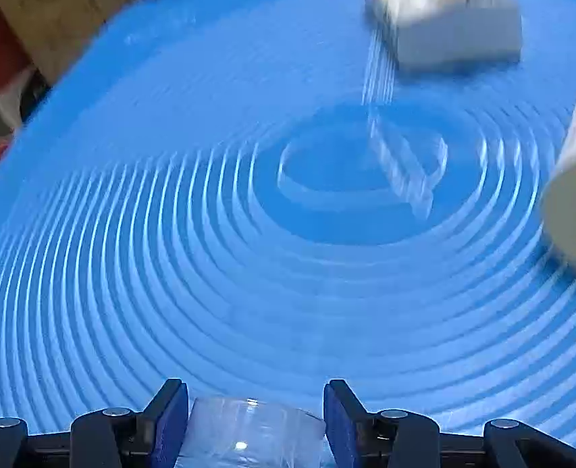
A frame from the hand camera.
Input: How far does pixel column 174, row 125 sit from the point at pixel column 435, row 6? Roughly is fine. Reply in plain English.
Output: distance from the point at pixel column 435, row 6 to pixel column 174, row 125 is roughly 20 cm
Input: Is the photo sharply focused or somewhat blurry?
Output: The photo is somewhat blurry, with soft edges and little fine detail.
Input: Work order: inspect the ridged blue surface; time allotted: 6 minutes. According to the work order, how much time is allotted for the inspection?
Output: 6 minutes
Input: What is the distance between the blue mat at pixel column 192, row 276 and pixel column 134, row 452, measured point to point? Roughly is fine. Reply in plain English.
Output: The vector from the blue mat at pixel column 192, row 276 to pixel column 134, row 452 has a length of 18 cm.
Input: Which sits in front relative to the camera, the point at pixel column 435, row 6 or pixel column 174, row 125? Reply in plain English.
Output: Between the point at pixel column 435, row 6 and pixel column 174, row 125, the one more in the foreground is the point at pixel column 435, row 6.
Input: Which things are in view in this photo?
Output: The photo shows a glossy blue surface with curved ridges, a pale boxy object, a pale rounded object at the right edge, and dark gripper parts at the bottom.
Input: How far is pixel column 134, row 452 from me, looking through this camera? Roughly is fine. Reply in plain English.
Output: From the look of it, pixel column 134, row 452 is 9 cm from the camera.
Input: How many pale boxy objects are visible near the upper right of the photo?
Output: There is one pale boxy object near the upper right.
